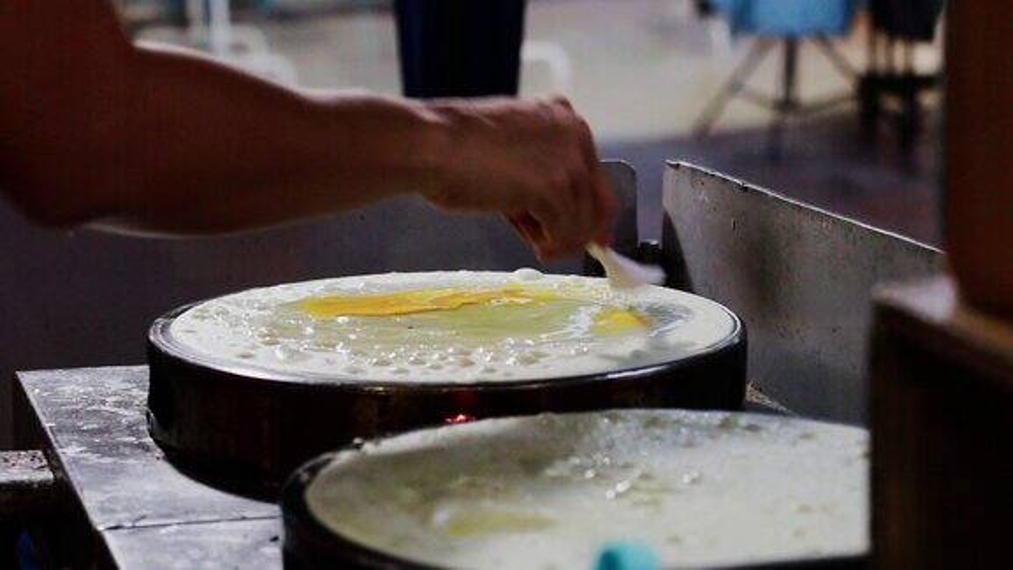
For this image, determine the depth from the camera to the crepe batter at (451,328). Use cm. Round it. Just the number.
184

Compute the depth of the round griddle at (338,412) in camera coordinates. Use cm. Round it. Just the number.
166

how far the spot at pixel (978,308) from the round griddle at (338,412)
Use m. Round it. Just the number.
0.55

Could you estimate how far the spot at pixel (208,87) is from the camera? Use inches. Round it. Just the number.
61

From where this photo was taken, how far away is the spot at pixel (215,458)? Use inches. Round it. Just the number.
68

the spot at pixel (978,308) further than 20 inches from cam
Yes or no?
yes

